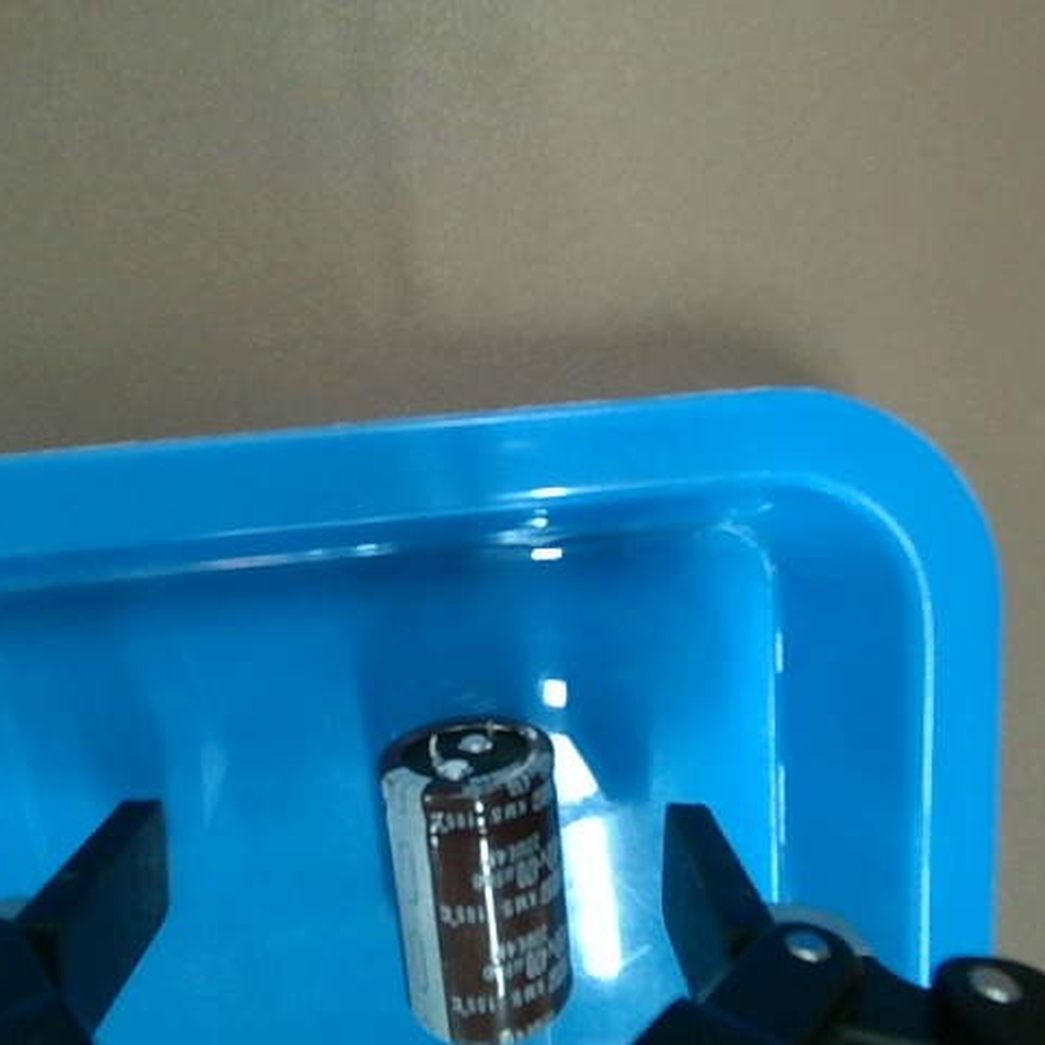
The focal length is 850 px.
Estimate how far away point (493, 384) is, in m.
0.150
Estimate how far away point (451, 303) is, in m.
0.148
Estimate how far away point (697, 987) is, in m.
0.125
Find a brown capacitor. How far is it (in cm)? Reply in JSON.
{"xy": [480, 869], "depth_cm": 13.1}
